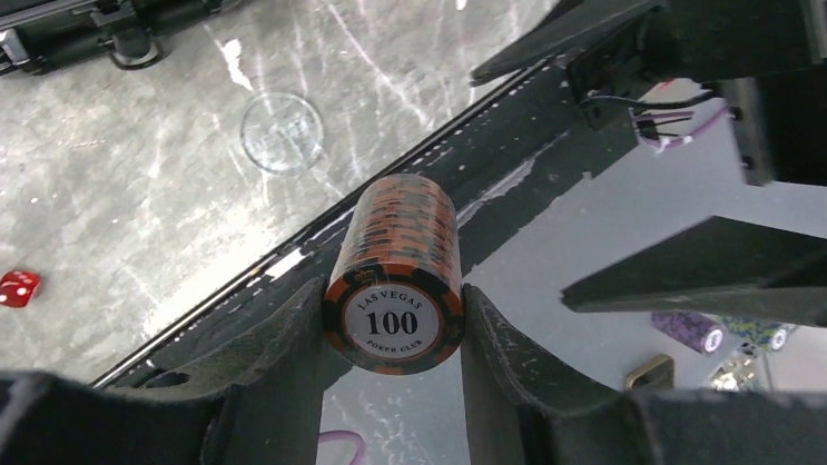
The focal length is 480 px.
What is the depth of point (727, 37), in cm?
15.1
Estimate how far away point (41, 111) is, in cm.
28.5
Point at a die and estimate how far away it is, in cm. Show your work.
Position in the image: (19, 285)
Endpoints: (11, 307), (23, 271)
Size in pixels = sqrt((23 - 11)^2 + (307 - 271)^2) = 38 px
Actual size ≈ 2.2 cm
Distance = focal length * actual size / size in pixels = 480 * 2.2 / 38 = 27.8 cm
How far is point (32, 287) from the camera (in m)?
0.296
